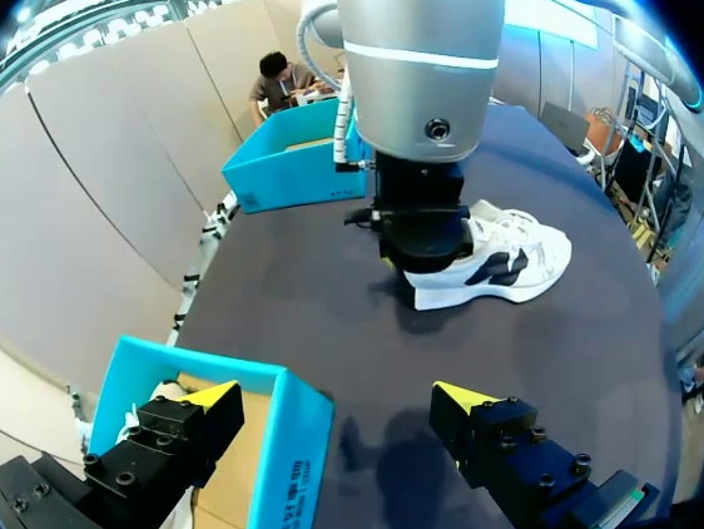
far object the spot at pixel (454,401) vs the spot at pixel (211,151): the spot at pixel (211,151)
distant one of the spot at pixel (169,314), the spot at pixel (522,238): the spot at pixel (169,314)
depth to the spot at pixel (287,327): 389 mm
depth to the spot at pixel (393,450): 249 mm
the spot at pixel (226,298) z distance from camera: 457 mm
